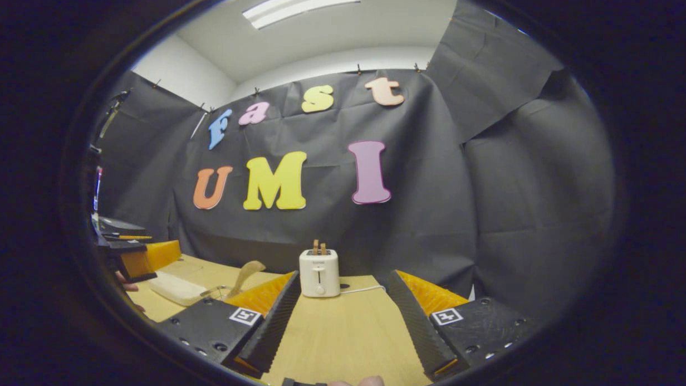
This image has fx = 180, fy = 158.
farthest of pixel column 455, row 87 and the toaster at column 319, row 272 = pixel column 455, row 87
pixel column 288, row 142 camera range = 87 cm
d(the toaster at column 319, row 272, pixel column 426, row 165) = 61 cm
pixel column 291, row 88 depth from viewpoint = 99 cm
pixel column 220, row 89 depth value = 149 cm
pixel column 426, row 165 camera depth = 70 cm
pixel column 478, row 147 distance to camera = 57 cm
